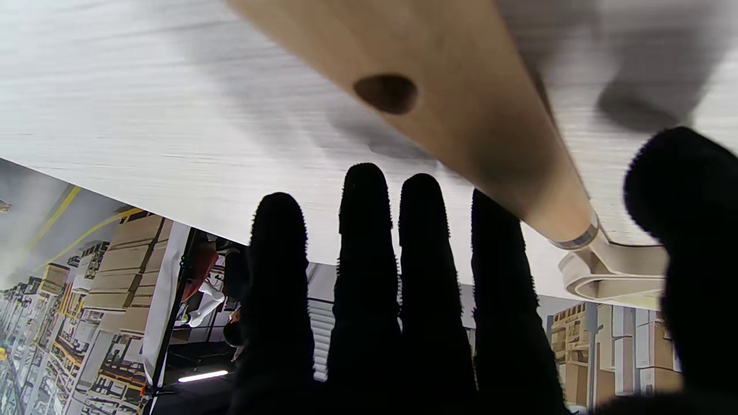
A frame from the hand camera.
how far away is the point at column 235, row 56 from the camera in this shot 0.092 m
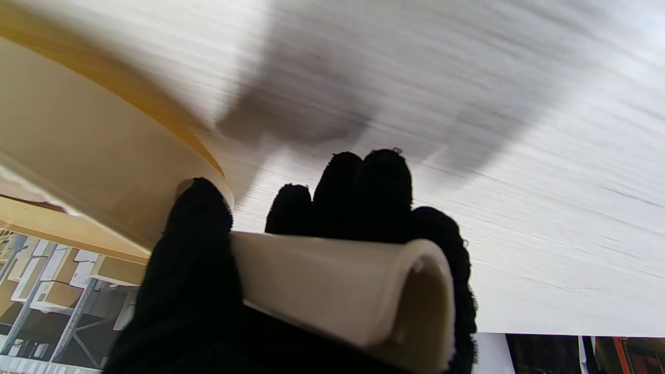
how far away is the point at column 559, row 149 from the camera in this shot 0.101 m
